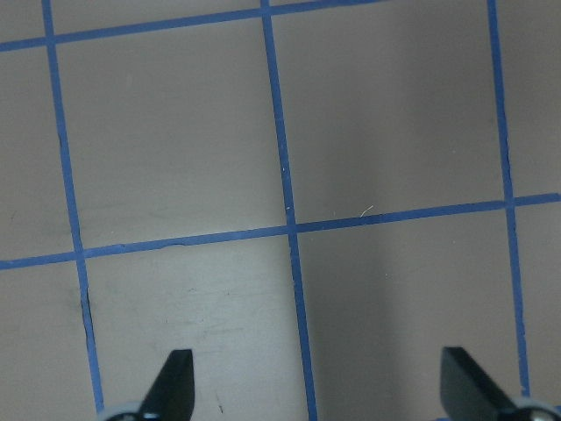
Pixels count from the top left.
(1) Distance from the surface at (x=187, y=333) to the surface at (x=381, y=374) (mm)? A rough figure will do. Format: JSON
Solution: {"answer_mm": 225}
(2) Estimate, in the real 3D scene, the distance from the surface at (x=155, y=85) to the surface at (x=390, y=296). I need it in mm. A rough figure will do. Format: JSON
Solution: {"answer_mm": 351}
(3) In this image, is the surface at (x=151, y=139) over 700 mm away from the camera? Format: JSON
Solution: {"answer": false}
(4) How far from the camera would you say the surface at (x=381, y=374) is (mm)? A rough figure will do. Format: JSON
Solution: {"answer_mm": 457}
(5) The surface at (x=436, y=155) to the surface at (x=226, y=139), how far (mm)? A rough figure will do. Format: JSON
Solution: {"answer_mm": 232}
